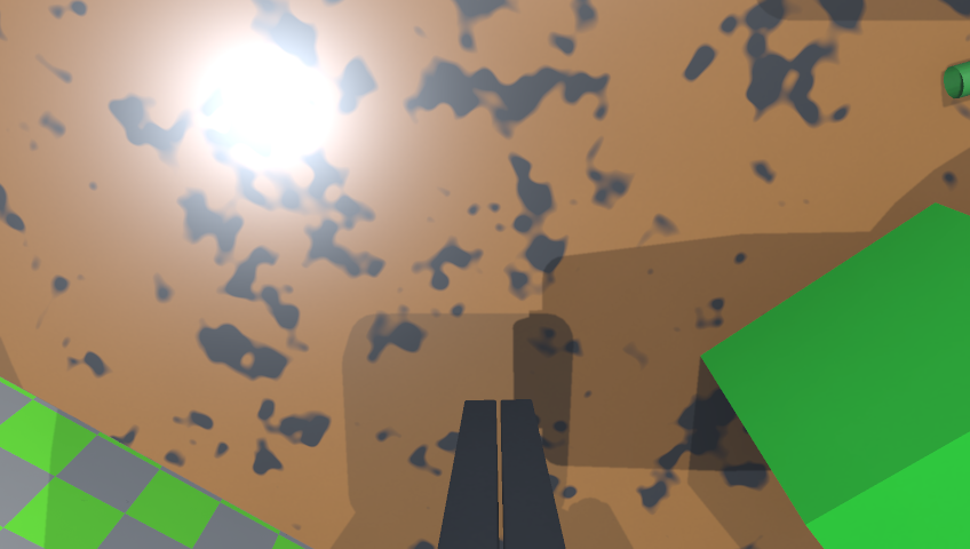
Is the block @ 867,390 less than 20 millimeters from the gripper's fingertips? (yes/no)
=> No.
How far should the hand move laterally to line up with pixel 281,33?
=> Left by 3.7 centimeters.
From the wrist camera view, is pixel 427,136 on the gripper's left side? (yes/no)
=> Yes.
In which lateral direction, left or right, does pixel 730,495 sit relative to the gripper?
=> Right.
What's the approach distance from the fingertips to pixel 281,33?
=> 2.4 centimeters.
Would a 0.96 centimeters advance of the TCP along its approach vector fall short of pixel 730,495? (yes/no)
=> Yes.
